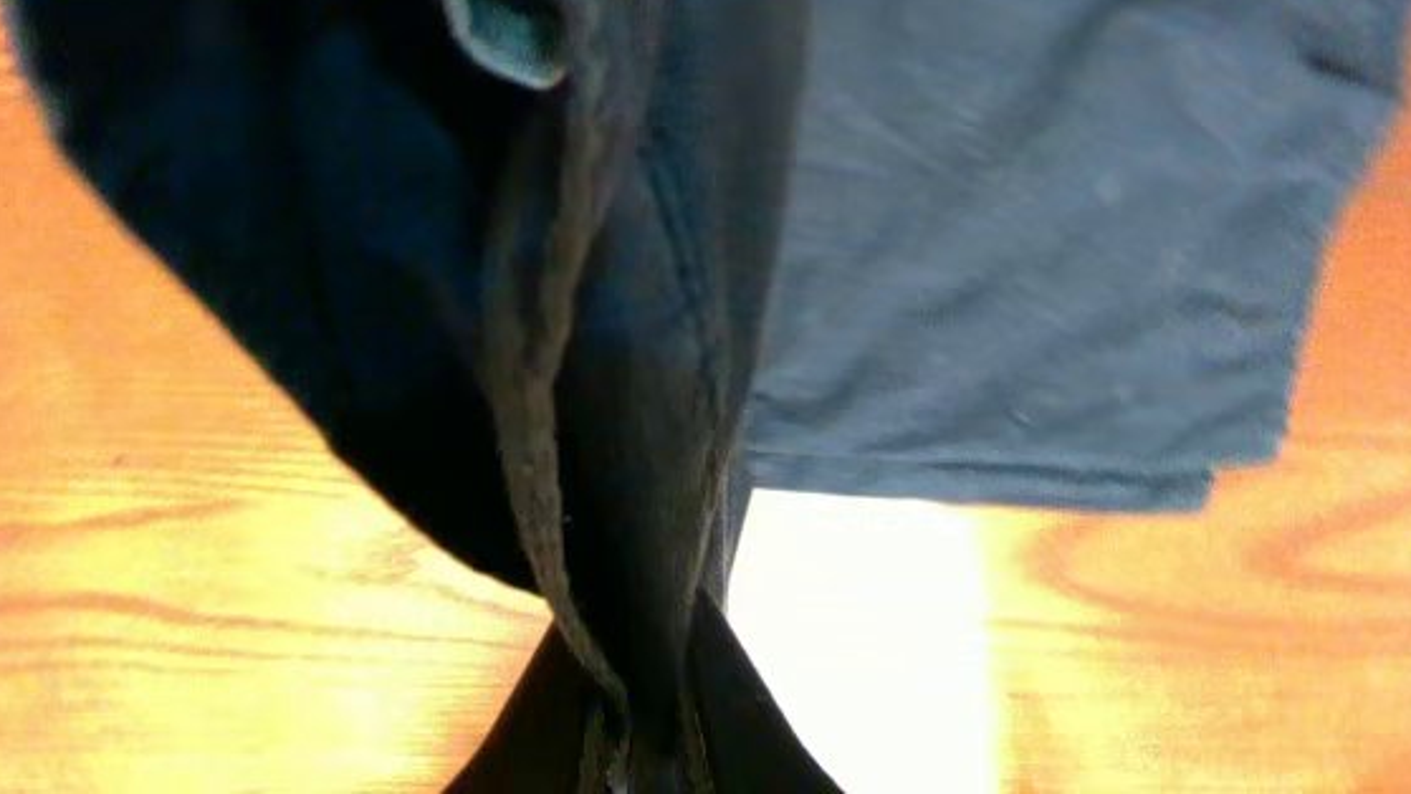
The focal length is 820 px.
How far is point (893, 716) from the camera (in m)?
0.392
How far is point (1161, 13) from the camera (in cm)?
29.3
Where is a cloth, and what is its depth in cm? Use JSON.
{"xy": [1108, 59], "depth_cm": 29.9}
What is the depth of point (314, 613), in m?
0.401
